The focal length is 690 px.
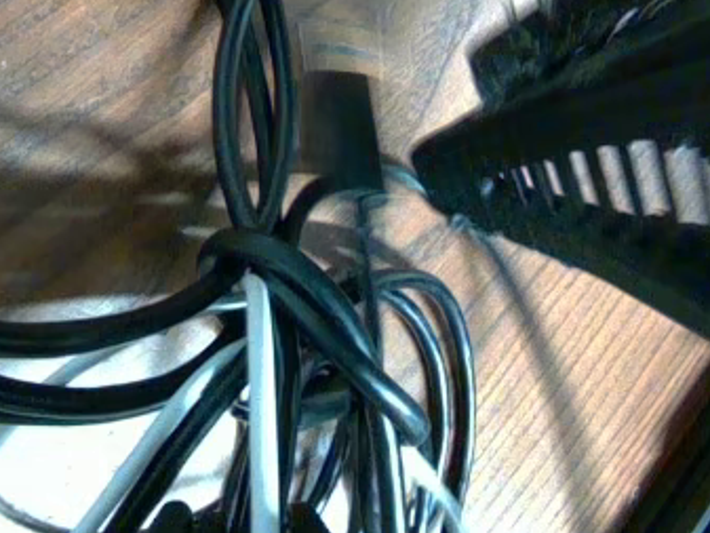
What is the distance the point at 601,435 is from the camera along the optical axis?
0.813ft

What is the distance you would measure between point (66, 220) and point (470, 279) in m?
0.113

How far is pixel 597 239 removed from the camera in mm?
117

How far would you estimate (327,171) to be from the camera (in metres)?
0.157

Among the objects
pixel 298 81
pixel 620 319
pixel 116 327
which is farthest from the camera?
pixel 620 319

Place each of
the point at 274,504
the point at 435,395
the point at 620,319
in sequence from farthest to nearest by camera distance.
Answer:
1. the point at 620,319
2. the point at 435,395
3. the point at 274,504

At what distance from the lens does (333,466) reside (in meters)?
0.153

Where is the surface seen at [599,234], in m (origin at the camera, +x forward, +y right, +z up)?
(0.116, 0.038, 0.005)

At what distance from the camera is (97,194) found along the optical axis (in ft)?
0.407

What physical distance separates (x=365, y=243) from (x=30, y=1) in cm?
9.0

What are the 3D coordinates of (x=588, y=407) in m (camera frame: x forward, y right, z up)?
(0.241, 0.076, -0.047)

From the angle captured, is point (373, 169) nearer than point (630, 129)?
No

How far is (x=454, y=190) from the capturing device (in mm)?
134

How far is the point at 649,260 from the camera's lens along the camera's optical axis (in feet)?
0.365

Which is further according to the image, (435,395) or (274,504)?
(435,395)

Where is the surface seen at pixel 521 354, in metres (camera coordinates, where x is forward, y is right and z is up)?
(0.213, 0.048, -0.027)

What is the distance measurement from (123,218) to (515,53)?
0.256 feet

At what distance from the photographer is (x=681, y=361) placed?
0.902 feet

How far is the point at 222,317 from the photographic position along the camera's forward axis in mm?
135

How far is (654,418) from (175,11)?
0.225 metres

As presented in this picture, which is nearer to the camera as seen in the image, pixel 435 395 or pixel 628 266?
pixel 628 266

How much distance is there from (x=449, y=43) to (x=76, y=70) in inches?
3.78
